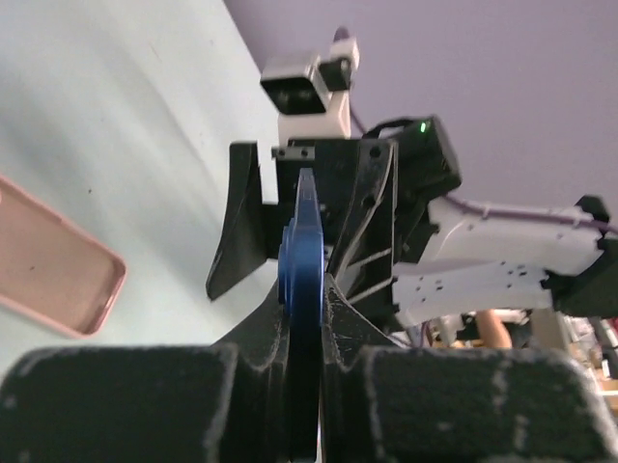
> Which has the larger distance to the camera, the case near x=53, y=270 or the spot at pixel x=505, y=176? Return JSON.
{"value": "spot at pixel x=505, y=176"}
